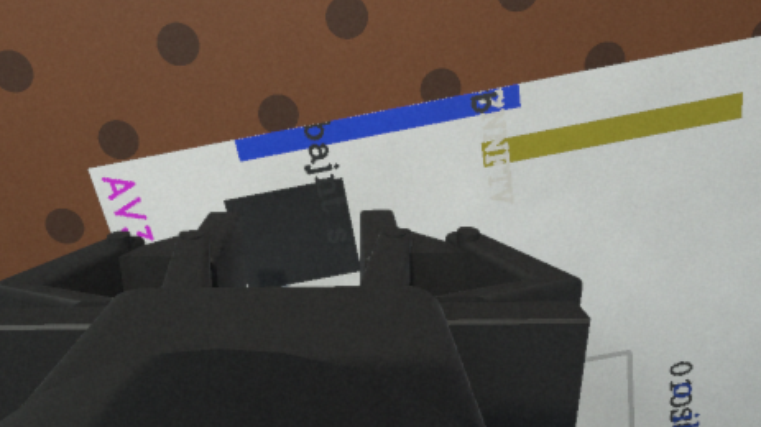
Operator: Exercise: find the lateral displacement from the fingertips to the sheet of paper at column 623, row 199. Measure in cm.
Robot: 9.4 cm right
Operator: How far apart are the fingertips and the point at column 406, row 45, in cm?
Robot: roughly 6.3 cm
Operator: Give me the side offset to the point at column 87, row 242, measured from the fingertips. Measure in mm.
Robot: 66 mm left
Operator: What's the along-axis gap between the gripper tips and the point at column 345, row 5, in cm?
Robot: roughly 2.5 cm
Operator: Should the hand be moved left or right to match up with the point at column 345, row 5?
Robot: right
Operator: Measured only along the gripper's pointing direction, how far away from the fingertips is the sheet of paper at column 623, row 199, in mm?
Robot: roughly 28 mm
